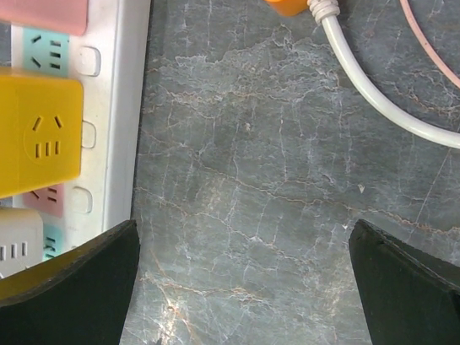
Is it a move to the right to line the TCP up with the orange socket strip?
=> yep
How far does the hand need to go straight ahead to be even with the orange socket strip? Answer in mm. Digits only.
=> 96
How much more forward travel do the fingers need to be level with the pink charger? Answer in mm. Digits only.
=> 95
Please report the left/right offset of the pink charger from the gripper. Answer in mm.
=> 94 to the left
